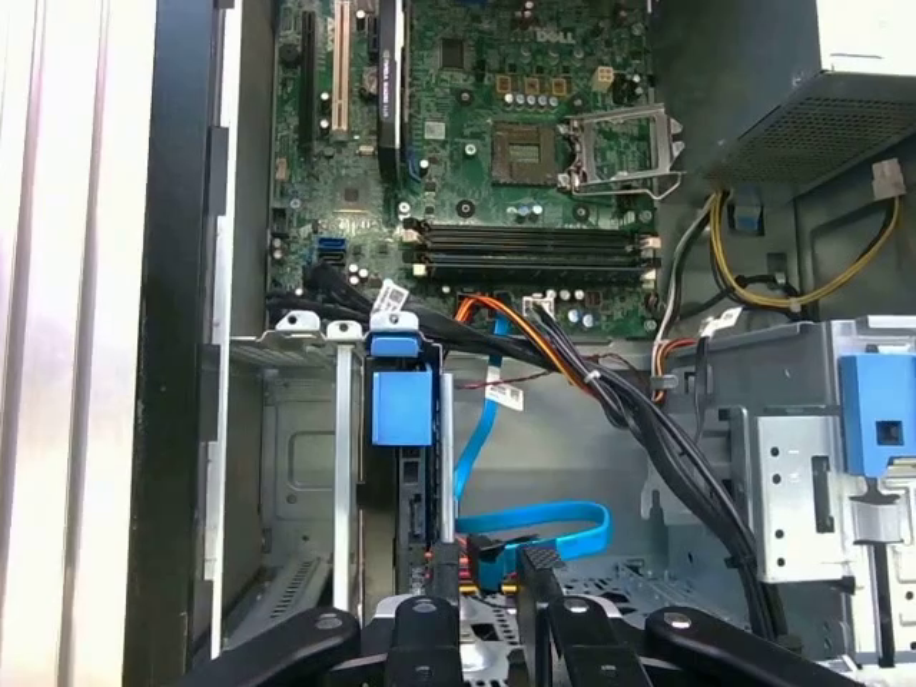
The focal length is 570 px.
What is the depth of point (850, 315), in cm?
33.6
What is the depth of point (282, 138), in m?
0.351
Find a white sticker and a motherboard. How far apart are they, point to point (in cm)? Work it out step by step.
White sticker: pixel (392, 296), depth ≈ 27.7 cm
Motherboard: pixel (440, 135), depth ≈ 36.3 cm
Offset in the image plane ≈ 11.4 cm
Depth offset = 36.3 - 27.7 = 8.6 cm
Distance = sqrt(offset in the image plane^2 + depth offset^2) = sqrt(11.4^2 + 8.6^2) = 14.3 cm
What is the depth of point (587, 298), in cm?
35.5
